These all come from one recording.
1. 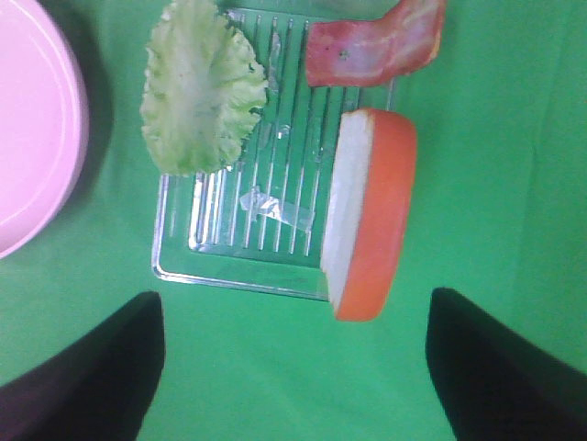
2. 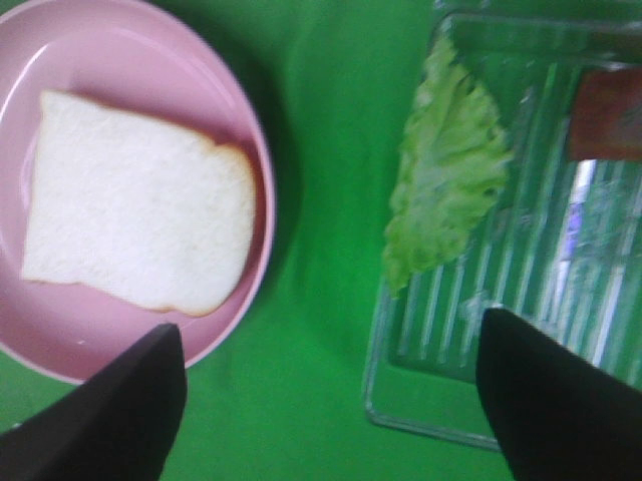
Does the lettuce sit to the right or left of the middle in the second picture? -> right
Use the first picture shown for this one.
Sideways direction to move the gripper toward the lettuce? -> left
